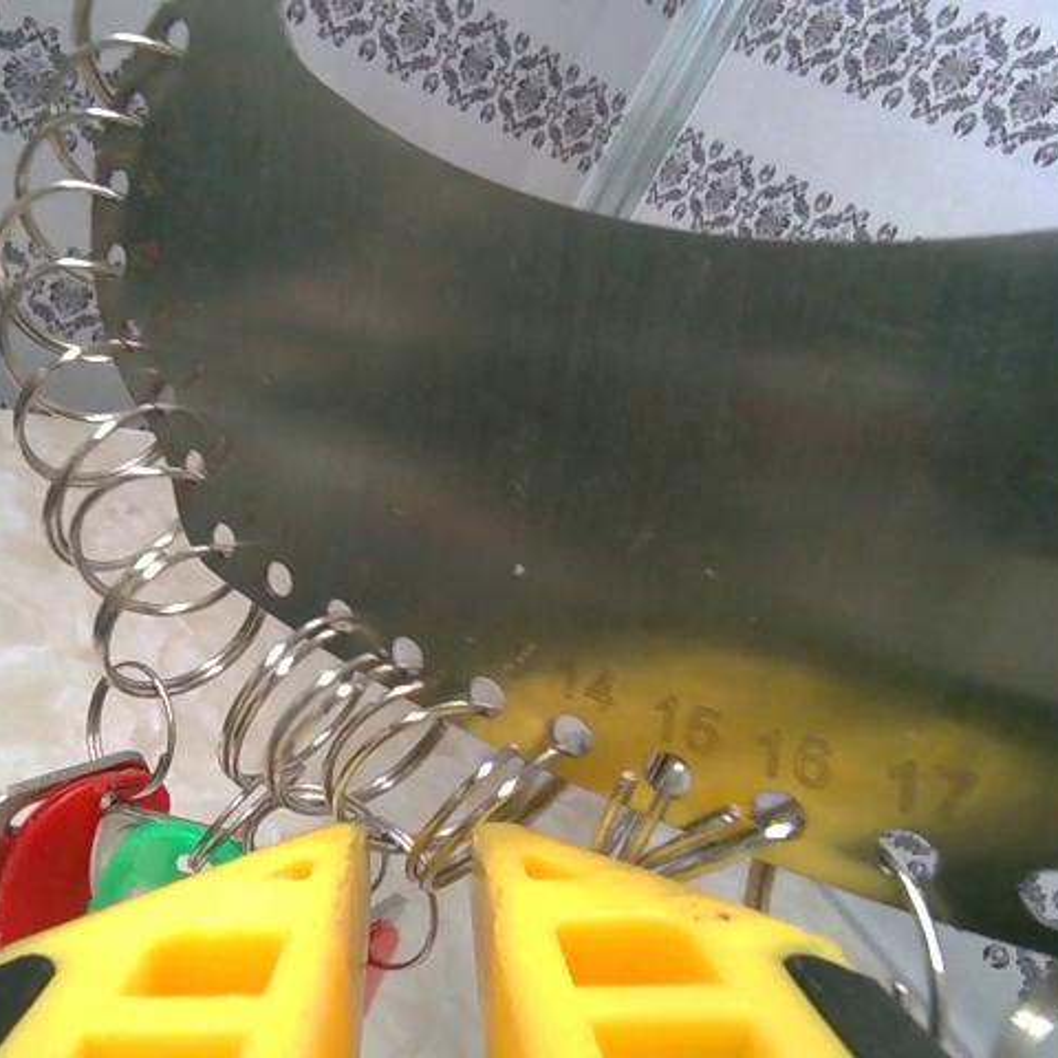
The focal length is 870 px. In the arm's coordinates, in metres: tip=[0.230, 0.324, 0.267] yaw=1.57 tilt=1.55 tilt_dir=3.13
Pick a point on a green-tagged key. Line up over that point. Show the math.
Green-tagged key: pixel (150, 849)
Where the gripper would land: (425, 866)
Gap right in the picture ≈ -0.027 m
Gap up in the picture ≈ 0.011 m
Picture right, in the arm's axes = (cos(yaw), sin(yaw)) = (cos(1.57), sin(1.57)) = (0.001, 1.000)
Picture up, in the arm's axes = (-sin(yaw), cos(yaw)) = (-1.000, 0.001)
Move = gap right · picture right + gap up · picture up = -0.027 · (0.001, 1.000) + 0.011 · (-1.000, 0.001) = (-0.011, -0.027) m
Goal = tip + move = (0.230, 0.324) + (-0.011, -0.027) = (0.219, 0.297) m
Length of the move = √((-0.011)² + (-0.027)²) = 0.029 m
Lined up before the move (within 0.02 m)? 0.029 ≥ 0.02, so no
